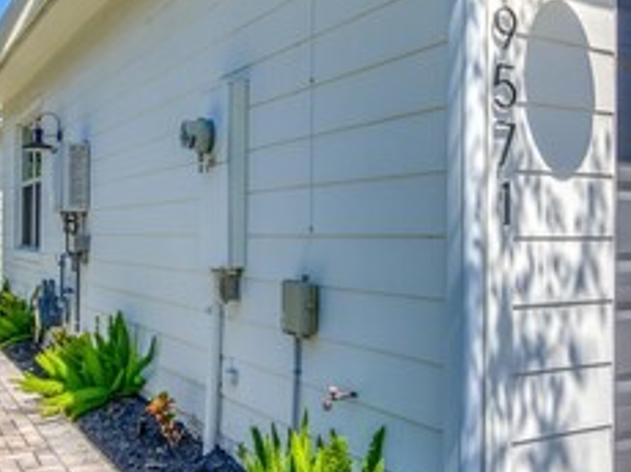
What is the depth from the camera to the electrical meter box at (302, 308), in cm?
337.5
